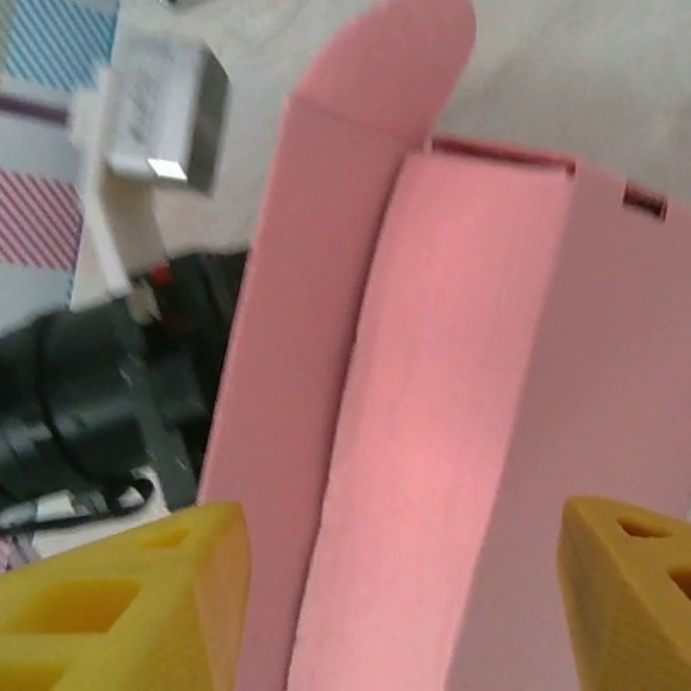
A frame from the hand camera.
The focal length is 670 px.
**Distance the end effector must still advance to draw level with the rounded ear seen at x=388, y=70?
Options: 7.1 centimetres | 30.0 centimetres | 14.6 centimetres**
7.1 centimetres

